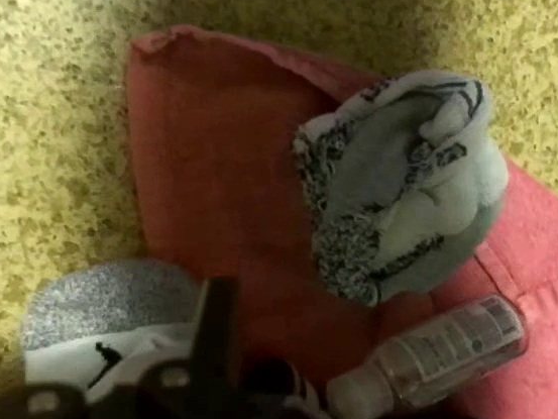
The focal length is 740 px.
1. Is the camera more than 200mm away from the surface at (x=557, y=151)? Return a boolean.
true
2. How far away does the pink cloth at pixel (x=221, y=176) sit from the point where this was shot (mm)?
327
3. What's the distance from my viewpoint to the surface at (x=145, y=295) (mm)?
322
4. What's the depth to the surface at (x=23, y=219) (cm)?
31.7
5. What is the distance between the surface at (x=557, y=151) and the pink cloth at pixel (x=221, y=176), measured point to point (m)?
0.173
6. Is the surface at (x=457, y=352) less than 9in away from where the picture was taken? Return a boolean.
false
